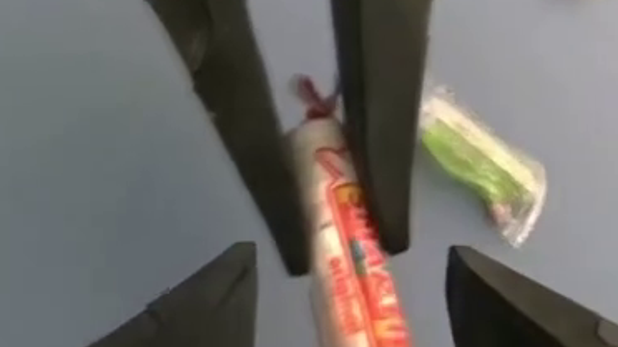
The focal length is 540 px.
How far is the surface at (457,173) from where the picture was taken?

7.6 inches

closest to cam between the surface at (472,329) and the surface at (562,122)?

The surface at (472,329)

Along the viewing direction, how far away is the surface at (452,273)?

4.0 inches

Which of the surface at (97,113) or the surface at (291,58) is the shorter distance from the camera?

The surface at (97,113)

